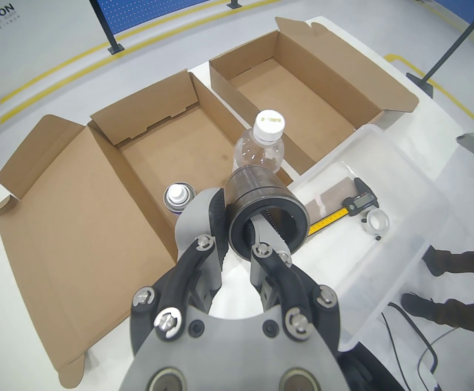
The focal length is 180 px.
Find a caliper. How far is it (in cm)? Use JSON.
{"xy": [355, 205], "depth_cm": 33.2}
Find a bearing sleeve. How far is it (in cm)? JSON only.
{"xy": [259, 185], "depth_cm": 12.6}
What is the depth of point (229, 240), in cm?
12.0
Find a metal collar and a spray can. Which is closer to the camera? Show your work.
Metal collar: pixel (377, 222), depth ~ 34.0 cm
Spray can: pixel (179, 196), depth ~ 22.1 cm
Depths: 22.1 < 34.0
Closer to the camera: spray can
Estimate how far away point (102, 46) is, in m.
1.587
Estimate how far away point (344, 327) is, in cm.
22.4
